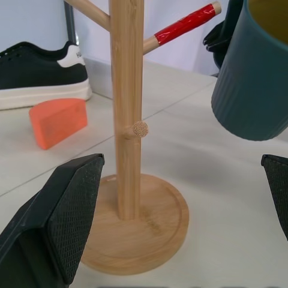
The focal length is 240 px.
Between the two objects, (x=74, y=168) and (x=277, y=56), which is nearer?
(x=74, y=168)

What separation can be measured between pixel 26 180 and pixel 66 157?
0.205 feet

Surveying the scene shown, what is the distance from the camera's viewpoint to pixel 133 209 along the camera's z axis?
0.231 meters

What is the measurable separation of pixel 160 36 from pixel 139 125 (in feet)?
0.201

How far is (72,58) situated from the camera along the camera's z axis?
0.476 m

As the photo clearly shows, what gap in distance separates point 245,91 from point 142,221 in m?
0.153

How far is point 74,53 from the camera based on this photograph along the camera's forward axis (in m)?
0.476

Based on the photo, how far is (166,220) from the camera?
0.772 feet

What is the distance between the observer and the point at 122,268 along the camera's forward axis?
7.85 inches

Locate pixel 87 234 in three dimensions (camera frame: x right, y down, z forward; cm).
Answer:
(-1.9, 3.1, 8.2)

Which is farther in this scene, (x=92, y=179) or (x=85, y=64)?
(x=85, y=64)

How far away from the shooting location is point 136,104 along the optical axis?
0.566ft

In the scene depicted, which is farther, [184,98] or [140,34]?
[184,98]

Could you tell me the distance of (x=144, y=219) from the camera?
0.236 metres

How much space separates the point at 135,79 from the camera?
0.163 metres

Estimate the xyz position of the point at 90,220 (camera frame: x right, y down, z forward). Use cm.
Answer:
(-1.9, 2.7, 8.5)

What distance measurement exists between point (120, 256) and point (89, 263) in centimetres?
2.7

